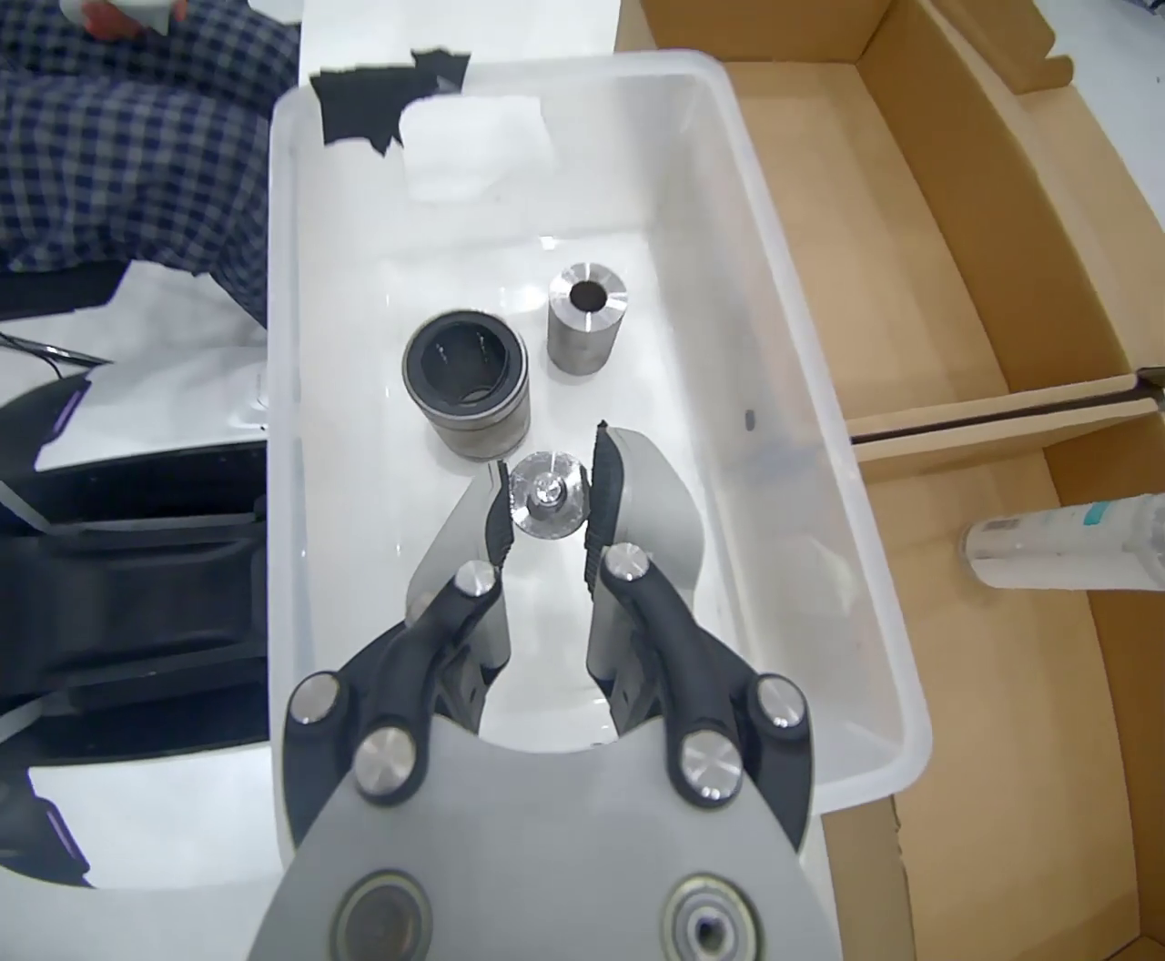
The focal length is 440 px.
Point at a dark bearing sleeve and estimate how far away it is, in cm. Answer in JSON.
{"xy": [466, 381], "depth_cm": 22.7}
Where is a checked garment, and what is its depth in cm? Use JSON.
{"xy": [127, 119], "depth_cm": 35.1}
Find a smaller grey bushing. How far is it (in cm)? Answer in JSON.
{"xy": [588, 313], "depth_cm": 20.6}
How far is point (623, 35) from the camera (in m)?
0.27
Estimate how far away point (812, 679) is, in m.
0.17
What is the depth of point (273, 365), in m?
0.15
